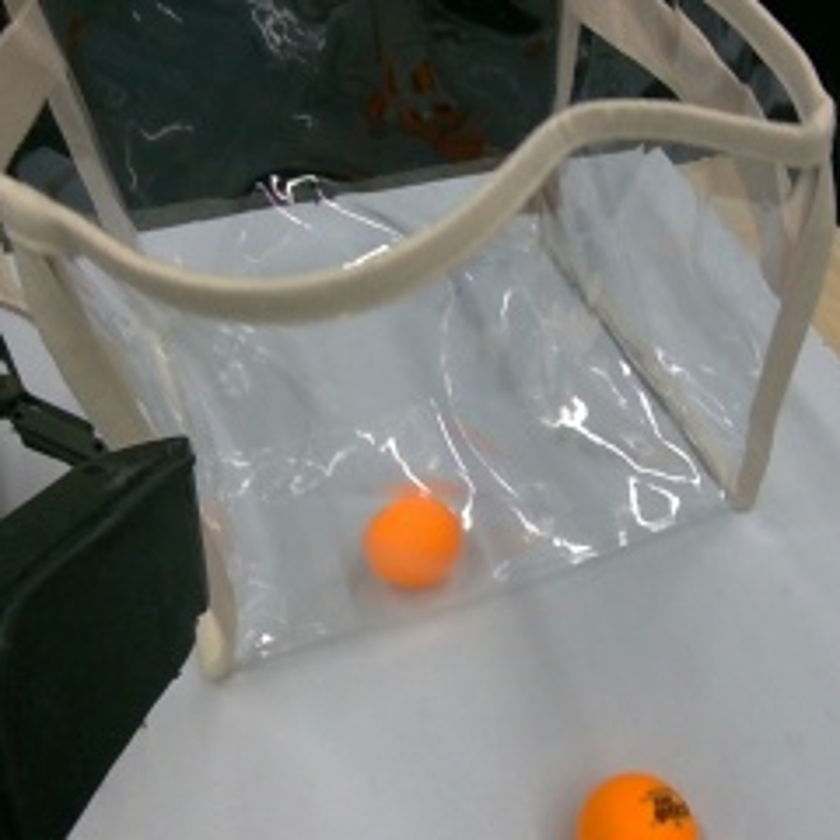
Check whether the orange ball at (411, 537) measures more than 0.028 meters from side to side.
=> Yes.
depth of the orange ball at (411, 537)
(in meters)
=> 0.303 meters.
